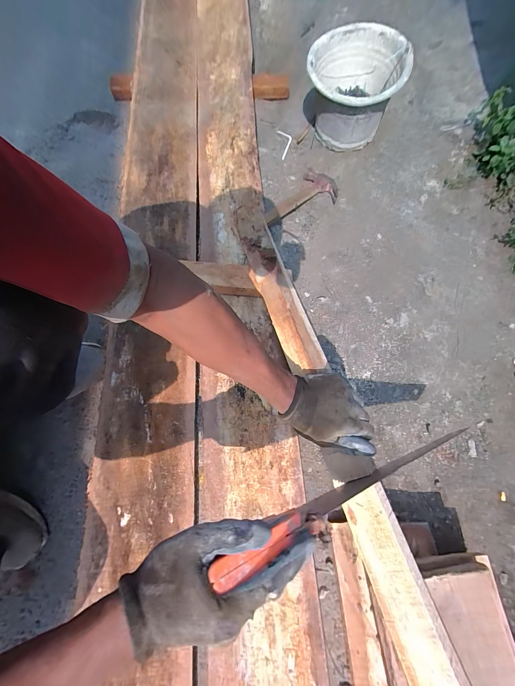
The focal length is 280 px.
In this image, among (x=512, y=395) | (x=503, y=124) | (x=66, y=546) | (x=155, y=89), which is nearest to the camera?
(x=66, y=546)

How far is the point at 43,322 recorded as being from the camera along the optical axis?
0.223 meters

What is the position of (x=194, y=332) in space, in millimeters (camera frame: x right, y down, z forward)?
(-70, -11, 307)

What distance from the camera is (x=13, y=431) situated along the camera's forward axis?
1.654ft

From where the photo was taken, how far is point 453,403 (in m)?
0.554

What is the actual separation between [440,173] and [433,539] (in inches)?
32.46

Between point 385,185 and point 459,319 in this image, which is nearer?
point 459,319

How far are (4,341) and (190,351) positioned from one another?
0.166 metres

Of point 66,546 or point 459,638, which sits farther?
point 66,546

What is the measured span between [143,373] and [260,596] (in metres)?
0.429

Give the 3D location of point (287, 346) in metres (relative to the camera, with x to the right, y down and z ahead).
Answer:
(0.053, 0.005, 0.488)

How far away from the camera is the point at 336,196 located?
727mm

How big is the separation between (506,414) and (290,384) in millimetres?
465

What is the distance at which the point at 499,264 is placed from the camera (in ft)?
2.076

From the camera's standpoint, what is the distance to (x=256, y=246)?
1.860 ft

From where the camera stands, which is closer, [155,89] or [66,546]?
[66,546]

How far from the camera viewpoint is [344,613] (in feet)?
1.469

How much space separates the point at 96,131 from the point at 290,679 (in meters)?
1.262

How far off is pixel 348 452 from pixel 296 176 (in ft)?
2.371

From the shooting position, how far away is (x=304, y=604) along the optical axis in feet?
1.440

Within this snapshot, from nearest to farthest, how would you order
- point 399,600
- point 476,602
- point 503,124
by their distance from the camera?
point 399,600
point 476,602
point 503,124

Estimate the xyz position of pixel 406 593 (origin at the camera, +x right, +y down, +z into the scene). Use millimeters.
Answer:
(178, 299, 332)

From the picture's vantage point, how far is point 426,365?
582 mm
